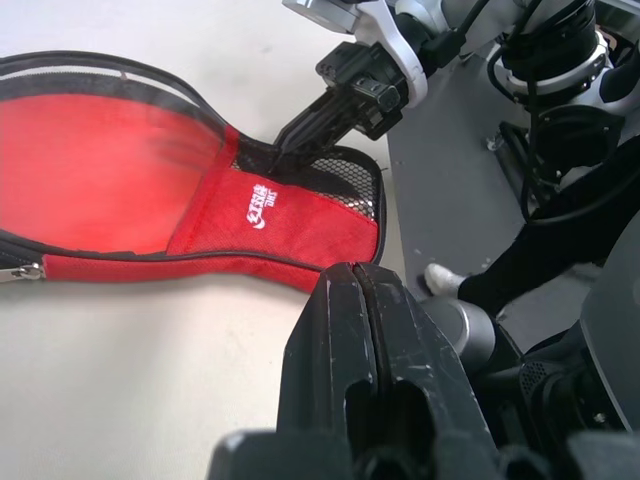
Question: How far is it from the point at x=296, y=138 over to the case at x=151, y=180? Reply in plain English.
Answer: They're about 3.8 inches apart.

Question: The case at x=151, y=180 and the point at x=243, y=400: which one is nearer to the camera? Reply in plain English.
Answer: That's the point at x=243, y=400.

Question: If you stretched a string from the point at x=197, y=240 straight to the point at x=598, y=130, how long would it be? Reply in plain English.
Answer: It comes to 11.1 inches.

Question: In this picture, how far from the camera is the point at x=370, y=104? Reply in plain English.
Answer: About 9.6 inches from the camera.

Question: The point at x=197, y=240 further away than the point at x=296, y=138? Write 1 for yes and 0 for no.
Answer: 0

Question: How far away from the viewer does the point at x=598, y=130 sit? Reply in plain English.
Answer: Its depth is about 10.9 inches.

